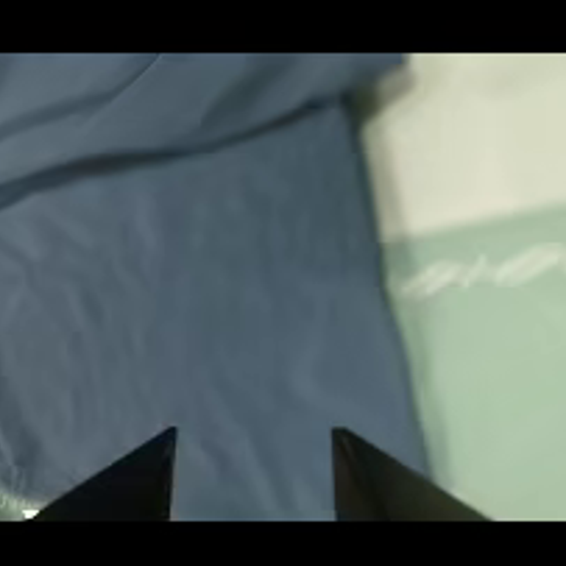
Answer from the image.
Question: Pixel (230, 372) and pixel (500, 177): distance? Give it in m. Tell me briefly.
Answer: The 3D distance between pixel (230, 372) and pixel (500, 177) comes to 0.157 metres.

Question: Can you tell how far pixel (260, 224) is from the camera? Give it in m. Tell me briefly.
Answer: The distance between the lens and pixel (260, 224) is 0.283 metres.

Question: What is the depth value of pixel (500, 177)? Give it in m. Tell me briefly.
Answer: The z-distance from the camera to pixel (500, 177) is 0.221 metres.

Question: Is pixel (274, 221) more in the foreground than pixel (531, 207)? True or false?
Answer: False.

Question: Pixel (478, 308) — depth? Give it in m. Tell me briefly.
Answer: The camera sees pixel (478, 308) at a depth of 0.235 metres.

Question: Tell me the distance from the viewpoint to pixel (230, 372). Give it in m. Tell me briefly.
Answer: Seen from the camera, pixel (230, 372) lies at a depth of 0.314 metres.

